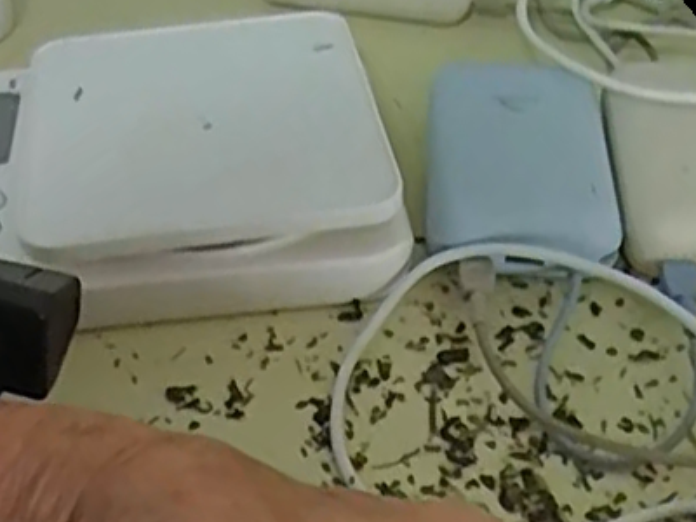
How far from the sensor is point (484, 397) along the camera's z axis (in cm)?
31.2

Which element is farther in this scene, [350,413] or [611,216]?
[611,216]

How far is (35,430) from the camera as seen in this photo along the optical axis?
0.751ft

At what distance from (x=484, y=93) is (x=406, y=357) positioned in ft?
0.40

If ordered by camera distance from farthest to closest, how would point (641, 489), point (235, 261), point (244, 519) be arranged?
1. point (235, 261)
2. point (641, 489)
3. point (244, 519)

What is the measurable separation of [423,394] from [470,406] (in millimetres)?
15

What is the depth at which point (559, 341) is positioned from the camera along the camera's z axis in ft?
1.07

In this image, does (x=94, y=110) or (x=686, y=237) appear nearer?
(x=686, y=237)

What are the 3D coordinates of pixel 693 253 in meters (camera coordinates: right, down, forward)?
(0.112, -0.003, 0.335)

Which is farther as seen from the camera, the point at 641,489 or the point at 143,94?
the point at 143,94

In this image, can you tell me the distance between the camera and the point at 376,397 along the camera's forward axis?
311mm

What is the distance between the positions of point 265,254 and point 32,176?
9.9 cm

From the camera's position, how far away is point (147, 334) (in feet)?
1.08

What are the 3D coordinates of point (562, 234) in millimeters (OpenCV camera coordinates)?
(70, -9, 335)

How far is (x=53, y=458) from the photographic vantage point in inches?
8.77

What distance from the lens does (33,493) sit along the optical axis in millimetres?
221

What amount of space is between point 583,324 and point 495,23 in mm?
210

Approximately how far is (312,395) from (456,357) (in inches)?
1.91

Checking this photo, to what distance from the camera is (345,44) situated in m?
0.40

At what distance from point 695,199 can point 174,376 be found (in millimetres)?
181

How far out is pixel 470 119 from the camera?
380mm

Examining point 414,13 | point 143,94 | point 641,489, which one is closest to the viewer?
point 641,489

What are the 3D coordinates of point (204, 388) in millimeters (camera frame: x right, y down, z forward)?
(-45, 40, 315)
